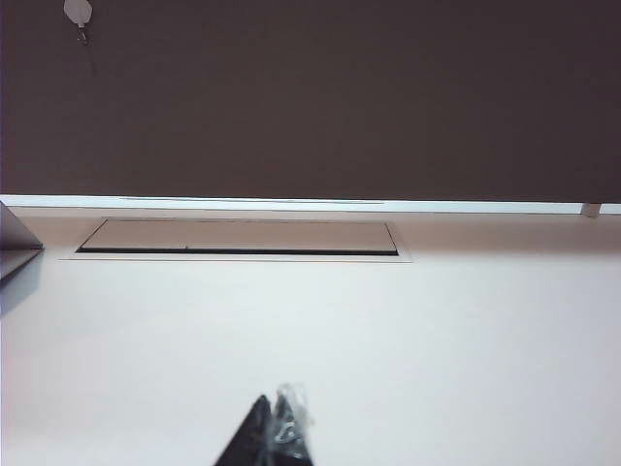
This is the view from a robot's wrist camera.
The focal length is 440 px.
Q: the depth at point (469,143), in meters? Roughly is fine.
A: ~0.59 m
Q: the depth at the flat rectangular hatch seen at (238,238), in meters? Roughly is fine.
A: ~0.55 m
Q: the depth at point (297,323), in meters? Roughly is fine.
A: ~0.40 m
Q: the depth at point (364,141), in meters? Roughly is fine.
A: ~0.59 m
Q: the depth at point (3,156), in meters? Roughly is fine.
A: ~0.58 m
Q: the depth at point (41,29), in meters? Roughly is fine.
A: ~0.51 m
